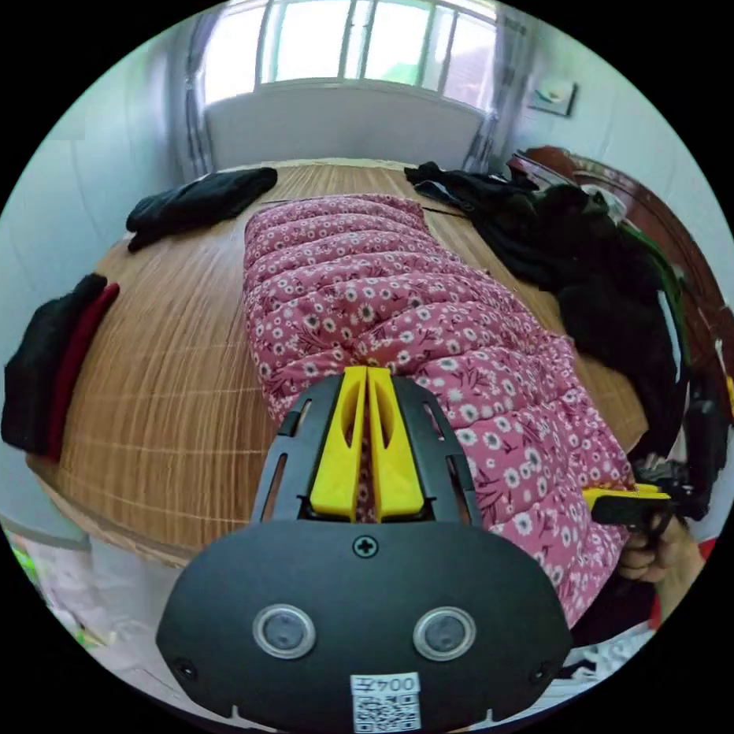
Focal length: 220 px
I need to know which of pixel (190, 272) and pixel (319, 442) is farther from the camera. Pixel (190, 272)
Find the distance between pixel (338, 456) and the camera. 7.5 centimeters
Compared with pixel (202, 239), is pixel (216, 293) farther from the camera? No
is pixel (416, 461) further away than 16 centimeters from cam No
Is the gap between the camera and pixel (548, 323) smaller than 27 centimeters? No
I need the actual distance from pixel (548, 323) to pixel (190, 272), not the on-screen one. 78.9 centimeters
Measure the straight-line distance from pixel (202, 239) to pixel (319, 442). 63.9 centimeters
